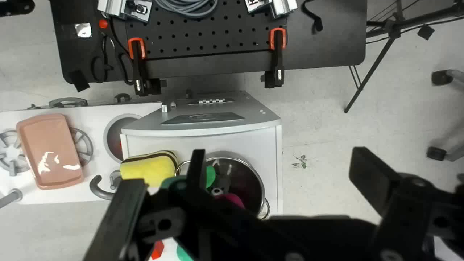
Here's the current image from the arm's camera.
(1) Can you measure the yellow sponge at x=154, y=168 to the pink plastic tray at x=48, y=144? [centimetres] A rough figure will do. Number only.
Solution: 59
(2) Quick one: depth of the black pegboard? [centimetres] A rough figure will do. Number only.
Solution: 50
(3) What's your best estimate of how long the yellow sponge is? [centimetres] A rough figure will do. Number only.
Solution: 8
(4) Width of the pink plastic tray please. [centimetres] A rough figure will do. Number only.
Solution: 15
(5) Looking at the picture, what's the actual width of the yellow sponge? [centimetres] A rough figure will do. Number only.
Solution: 5
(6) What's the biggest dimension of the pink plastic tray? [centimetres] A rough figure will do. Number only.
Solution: 22
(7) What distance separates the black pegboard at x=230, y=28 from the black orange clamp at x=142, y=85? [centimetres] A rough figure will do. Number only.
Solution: 20
